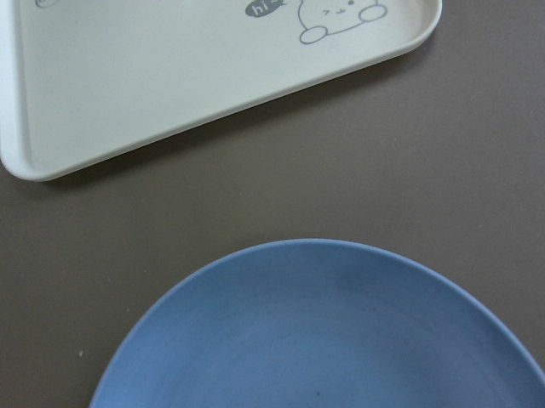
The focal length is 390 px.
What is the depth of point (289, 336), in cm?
21.1
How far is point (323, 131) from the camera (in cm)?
24.8
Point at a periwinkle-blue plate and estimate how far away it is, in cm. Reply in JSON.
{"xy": [300, 323], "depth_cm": 21.2}
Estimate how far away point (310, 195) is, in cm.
23.7
